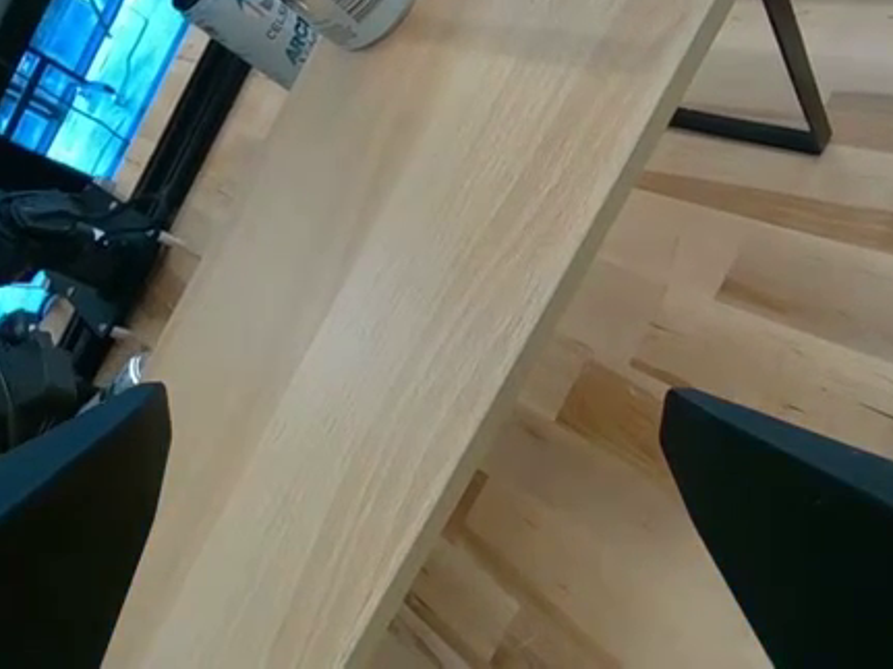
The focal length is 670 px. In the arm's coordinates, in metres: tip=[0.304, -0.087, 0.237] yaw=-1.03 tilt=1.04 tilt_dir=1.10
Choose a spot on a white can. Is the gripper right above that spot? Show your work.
White can: pixel (224, 3)
Spot straight below the gripper: (799, 544)
Offset right in the picture: about -0.222 m
Offset up in the picture: about 0.345 m
Picture right, in the arm's axes = (cos(yaw), sin(yaw)) = (cos(-1.03), sin(-1.03)) = (0.515, -0.857)
Picture up, in the arm's axes = (-sin(yaw), cos(yaw)) = (0.857, 0.515)
Move = offset right * picture right + offset up * picture up = -0.222 * (0.515, -0.857) + 0.345 * (0.857, 0.515) = (0.181, 0.368) m
Target = tip + move = (0.304, -0.087) + (0.181, 0.368) = (0.485, 0.281) m
Length of the move = sqrt(0.181^2 + 0.368^2) = 0.410 m
Lined up (within 0.02 m)? 0.410 >= 0.02, so no
